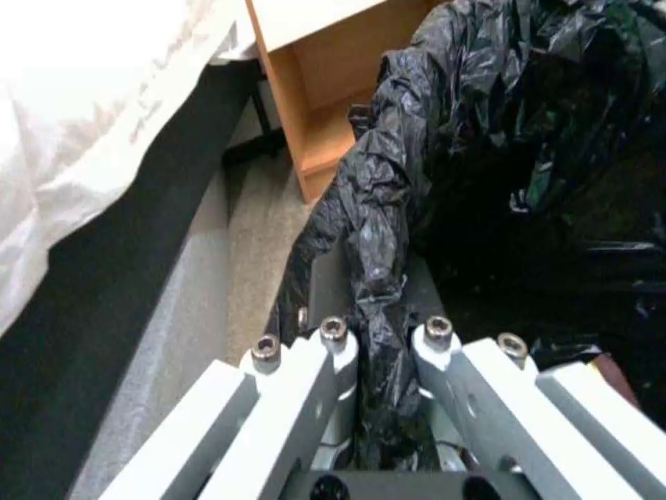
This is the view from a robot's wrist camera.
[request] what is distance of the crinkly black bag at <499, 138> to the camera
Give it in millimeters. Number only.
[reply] 171
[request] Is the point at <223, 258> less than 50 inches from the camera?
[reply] yes
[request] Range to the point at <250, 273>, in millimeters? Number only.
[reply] 720
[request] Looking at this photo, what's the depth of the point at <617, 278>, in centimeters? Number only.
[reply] 20.0
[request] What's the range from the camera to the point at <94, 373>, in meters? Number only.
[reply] 0.298
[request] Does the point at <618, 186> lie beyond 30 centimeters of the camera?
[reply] no
